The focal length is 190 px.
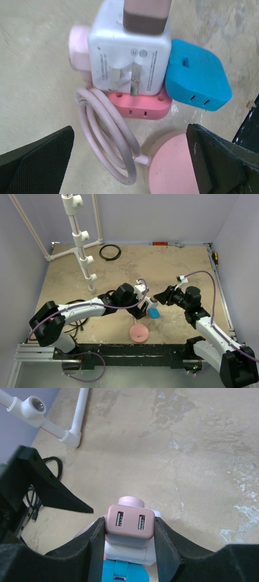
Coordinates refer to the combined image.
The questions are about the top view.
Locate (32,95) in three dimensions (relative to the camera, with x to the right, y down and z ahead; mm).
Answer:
(-106, -1, 217)

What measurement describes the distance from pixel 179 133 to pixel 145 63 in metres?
0.124

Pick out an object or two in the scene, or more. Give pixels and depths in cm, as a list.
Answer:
- round pink disc (170, 170): 22.3 cm
- pale pink plug (78, 47): 13.8 cm
- socket (129, 54): 12.7 cm

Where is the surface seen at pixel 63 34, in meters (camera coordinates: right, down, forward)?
(-0.075, -0.071, 0.223)

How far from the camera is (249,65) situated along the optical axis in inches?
10.88

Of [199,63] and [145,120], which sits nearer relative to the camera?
[199,63]

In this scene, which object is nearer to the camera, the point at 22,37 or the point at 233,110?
the point at 22,37

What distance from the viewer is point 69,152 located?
144 millimetres

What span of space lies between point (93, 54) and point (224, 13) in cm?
23.4

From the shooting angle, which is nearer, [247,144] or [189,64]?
[189,64]

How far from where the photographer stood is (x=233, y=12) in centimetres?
27.1

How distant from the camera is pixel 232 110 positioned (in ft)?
0.886

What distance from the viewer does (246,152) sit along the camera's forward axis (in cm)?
9.1

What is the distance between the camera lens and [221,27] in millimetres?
266

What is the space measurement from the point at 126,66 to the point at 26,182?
8.8 cm

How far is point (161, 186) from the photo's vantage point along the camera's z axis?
222mm

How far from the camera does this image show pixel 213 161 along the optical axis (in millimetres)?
107

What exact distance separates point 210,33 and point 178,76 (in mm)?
159
